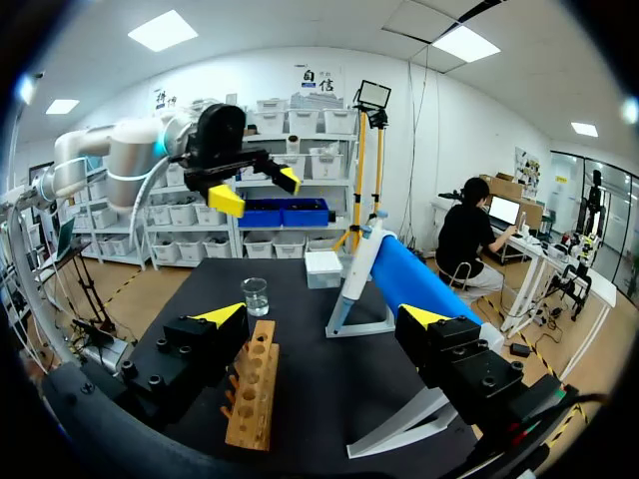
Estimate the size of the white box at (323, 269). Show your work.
Actual span ≈ 10.3 cm
Endpoints: (307, 270), (342, 269)
Span in the image = √((342 - 307)² + (270 - 269)²) = 35 px
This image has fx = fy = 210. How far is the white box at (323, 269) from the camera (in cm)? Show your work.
Distance = focal length × actual span / span in the image = 210 × 10.3 / 35 = 61.8 cm
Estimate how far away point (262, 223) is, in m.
1.865
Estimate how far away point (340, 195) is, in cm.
244.1
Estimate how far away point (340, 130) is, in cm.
172.0
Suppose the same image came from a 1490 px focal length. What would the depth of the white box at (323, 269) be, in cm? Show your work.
Distance = focal length × actual span / span in the image = 1490 × 10.3 / 35 = 438.5 cm
